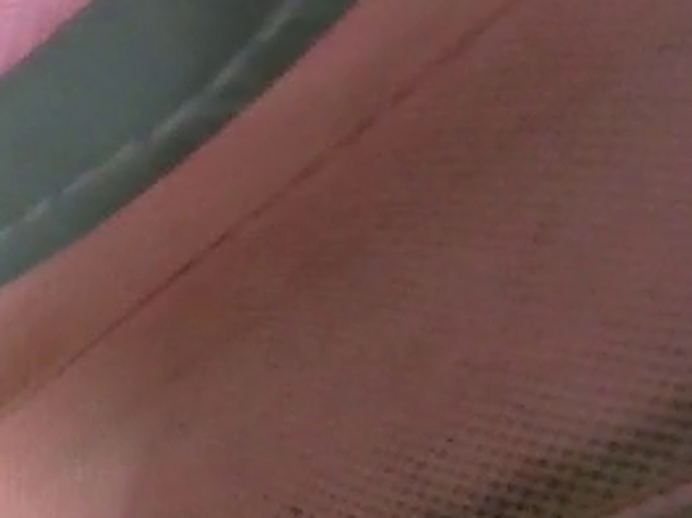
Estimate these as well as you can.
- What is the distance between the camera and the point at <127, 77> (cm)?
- Roughly 7.4 centimetres
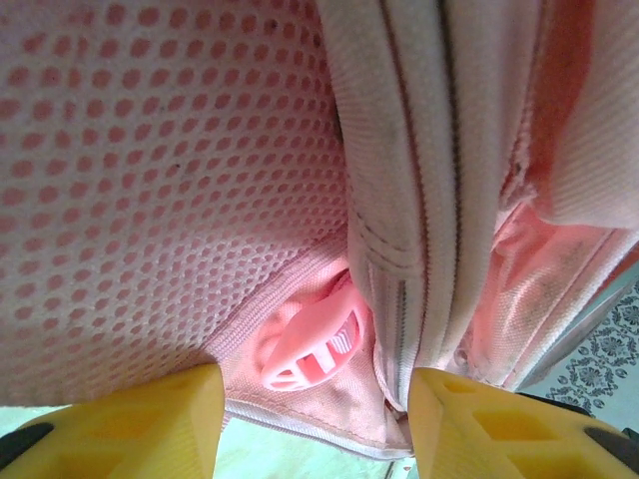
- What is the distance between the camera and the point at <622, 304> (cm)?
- Roughly 62.3 centimetres
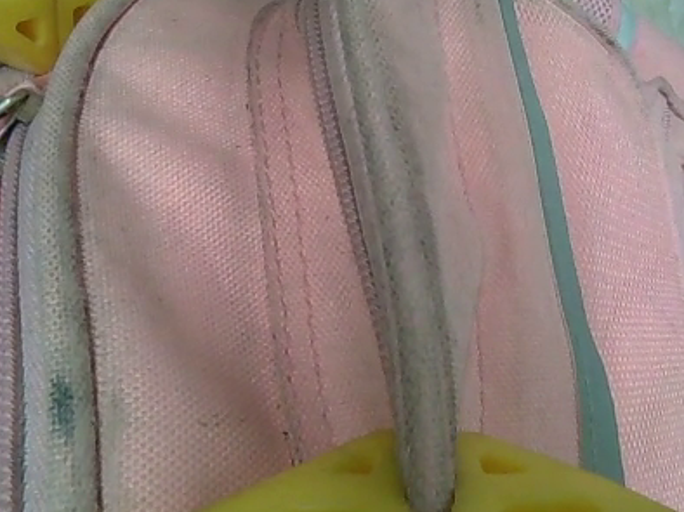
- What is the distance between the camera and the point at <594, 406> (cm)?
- Roughly 13.1 centimetres
